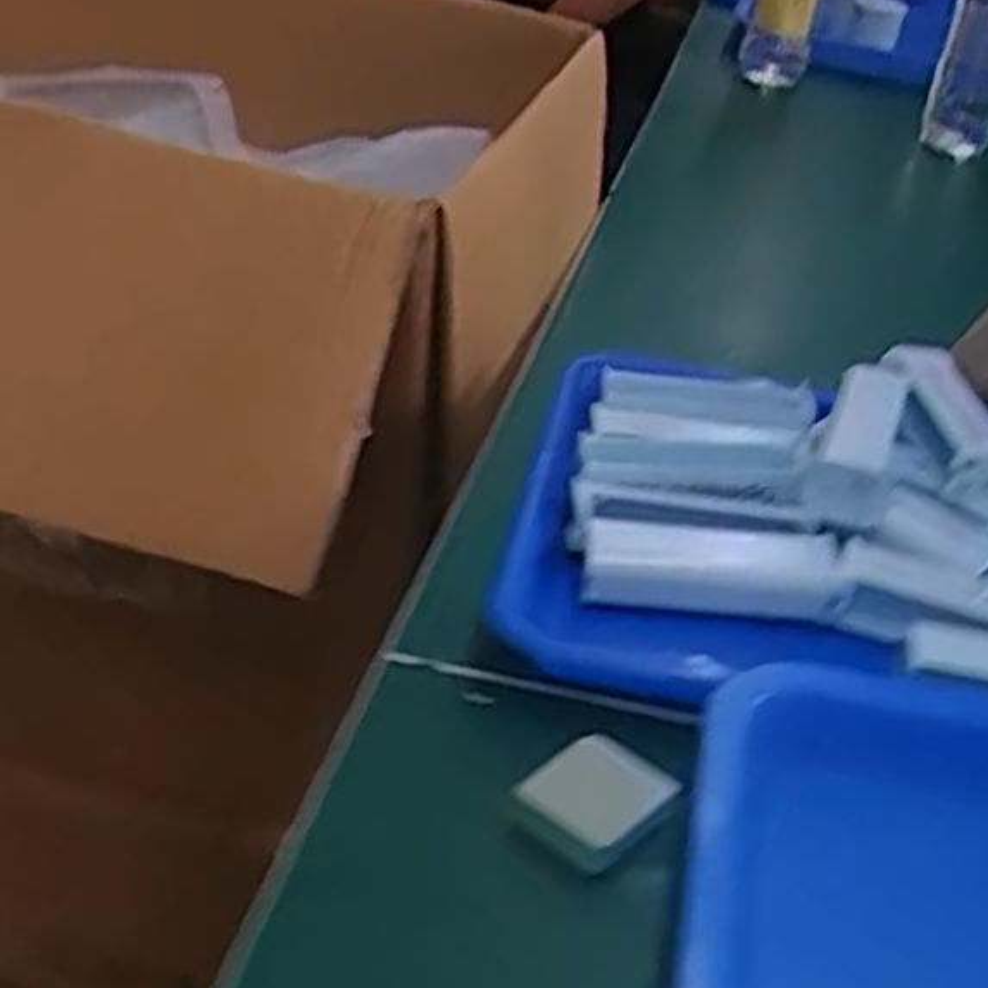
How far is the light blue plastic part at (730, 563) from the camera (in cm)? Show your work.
Endpoints: (581, 561), (843, 583)
True size ≈ 10.7 cm
Apparent size = √((843 - 581)² + (583 - 561)²) = 263 px
Focal length ≈ 1250 px
Distance from the camera = focal length × true size / apparent size = 1250 × 10.7 / 263 = 50.9 cm
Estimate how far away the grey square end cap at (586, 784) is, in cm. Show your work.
Endpoints: (512, 796), (680, 789)
True size ≈ 5.6 cm
Apparent size = √((680 - 512)² + (796 - 789)²) = 168 px
Distance from the camera = focal length × true size / apparent size = 1250 × 5.6 / 168 = 41.7 cm
